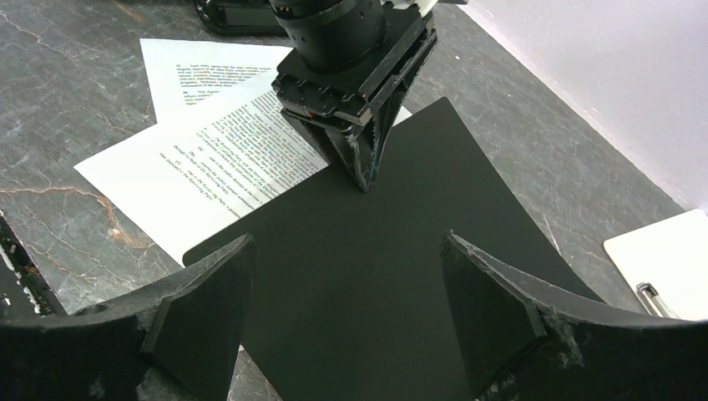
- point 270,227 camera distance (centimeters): 27.4
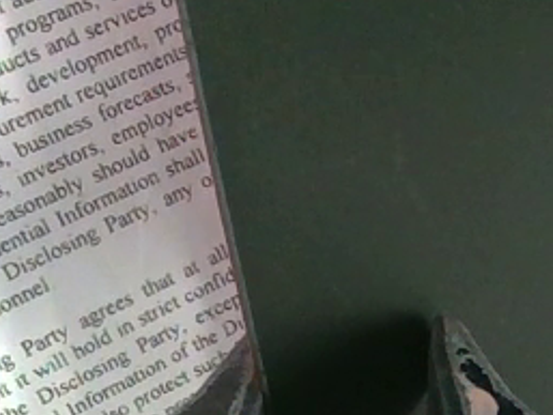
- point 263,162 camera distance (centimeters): 14.7
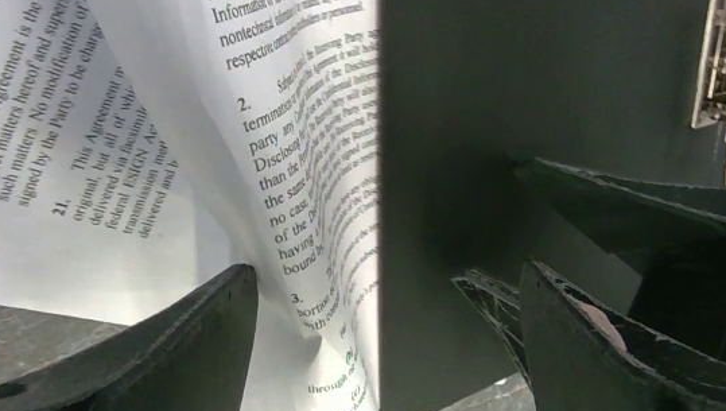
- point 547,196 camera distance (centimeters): 23.2
